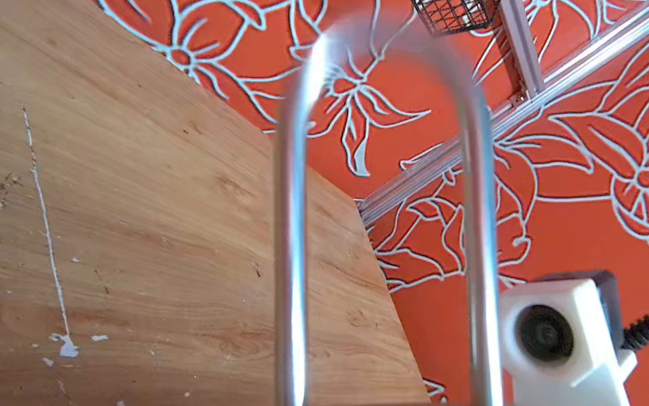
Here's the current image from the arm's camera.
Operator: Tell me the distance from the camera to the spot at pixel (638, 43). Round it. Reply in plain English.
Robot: About 75 cm from the camera.
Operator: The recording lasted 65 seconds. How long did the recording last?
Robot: The recording lasted 65 seconds.
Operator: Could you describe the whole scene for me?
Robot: A shiny, U-shaped metal loop stands out in the foreground, in front of a wood-grain surface with a few white marks and chips. Behind it is an orange-red background covered in pale floral outlines, crossed by metal strips. A white device with a round dark opening sits at the lower right, and part of a black wire mesh object shows at the top.
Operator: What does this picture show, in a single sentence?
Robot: It shows a close-up of a shiny U-shaped metal loop in front of a wood-grain surface and an orange-red floral-patterned background.
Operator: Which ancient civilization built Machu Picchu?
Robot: The Inca
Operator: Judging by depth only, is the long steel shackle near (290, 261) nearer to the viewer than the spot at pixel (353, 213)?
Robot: Yes.
